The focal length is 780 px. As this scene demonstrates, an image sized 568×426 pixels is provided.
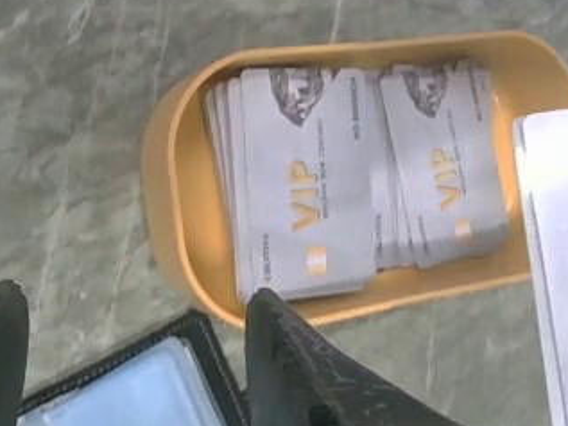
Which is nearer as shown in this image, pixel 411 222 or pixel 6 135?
pixel 6 135

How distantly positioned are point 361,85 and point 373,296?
0.084 m

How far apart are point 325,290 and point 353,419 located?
0.731ft

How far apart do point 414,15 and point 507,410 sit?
7.55 inches

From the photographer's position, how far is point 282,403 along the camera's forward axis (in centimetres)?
10.4

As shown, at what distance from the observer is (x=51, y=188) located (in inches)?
11.14

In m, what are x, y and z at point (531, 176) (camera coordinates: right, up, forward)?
(0.058, 0.009, 0.197)

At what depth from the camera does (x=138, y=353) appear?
293mm

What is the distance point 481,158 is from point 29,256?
8.06 inches

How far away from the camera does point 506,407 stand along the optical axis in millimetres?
388

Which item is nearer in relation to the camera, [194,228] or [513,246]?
[194,228]

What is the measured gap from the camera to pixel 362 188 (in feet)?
1.038

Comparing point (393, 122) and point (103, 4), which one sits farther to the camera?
point (393, 122)

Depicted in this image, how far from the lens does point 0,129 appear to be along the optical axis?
27.4cm

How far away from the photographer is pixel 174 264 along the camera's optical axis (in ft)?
0.894

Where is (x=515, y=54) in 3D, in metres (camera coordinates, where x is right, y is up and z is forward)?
(0.098, 0.068, 0.351)

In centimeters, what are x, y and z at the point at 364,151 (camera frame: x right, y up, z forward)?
(3.1, 2.5, 31.7)

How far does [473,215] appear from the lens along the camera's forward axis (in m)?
0.363

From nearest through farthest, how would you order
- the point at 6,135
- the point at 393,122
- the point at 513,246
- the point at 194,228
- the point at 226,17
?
1. the point at 6,135
2. the point at 194,228
3. the point at 226,17
4. the point at 393,122
5. the point at 513,246

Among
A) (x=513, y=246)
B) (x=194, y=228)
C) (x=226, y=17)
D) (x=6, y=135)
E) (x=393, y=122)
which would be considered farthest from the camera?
(x=513, y=246)

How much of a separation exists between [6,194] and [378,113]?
6.22 inches

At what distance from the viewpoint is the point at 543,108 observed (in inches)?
14.26

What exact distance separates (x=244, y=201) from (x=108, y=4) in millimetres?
93
